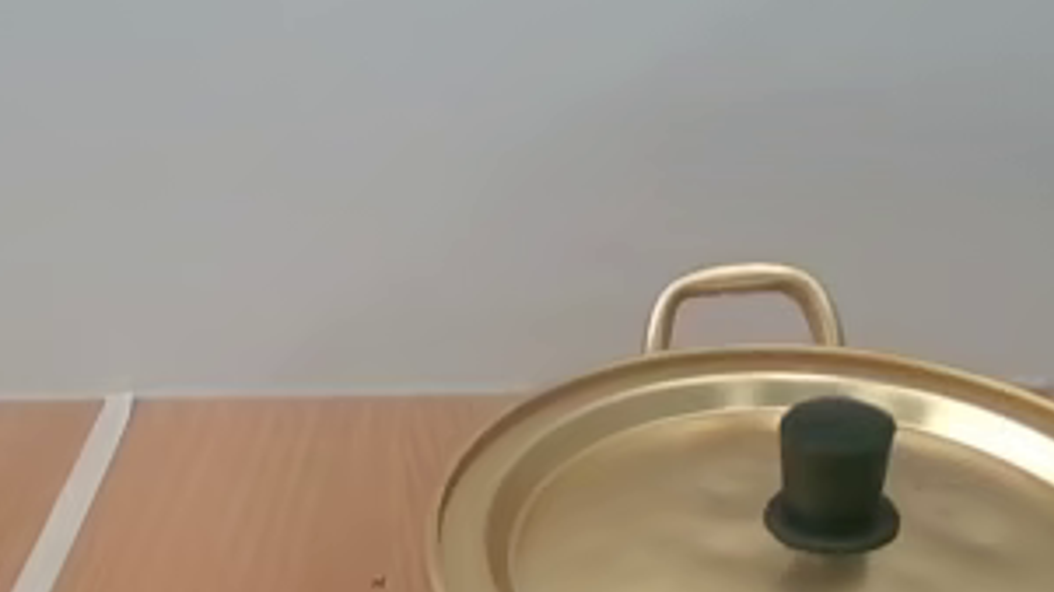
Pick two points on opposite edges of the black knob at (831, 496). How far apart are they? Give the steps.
True size ~ 3.2 cm
Edges: (831, 397), (831, 551)
Apparent size = 551 - 397 = 154 px
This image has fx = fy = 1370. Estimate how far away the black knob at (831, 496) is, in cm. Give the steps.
Depth = focal length * true size / apparent size = 1370 * 3.2 / 154 = 28.5 cm
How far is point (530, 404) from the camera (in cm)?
34.1
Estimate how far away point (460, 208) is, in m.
0.470
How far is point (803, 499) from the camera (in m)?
0.282
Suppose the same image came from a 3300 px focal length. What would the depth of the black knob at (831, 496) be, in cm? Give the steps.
Depth = focal length * true size / apparent size = 3300 * 3.2 / 154 = 68.6 cm
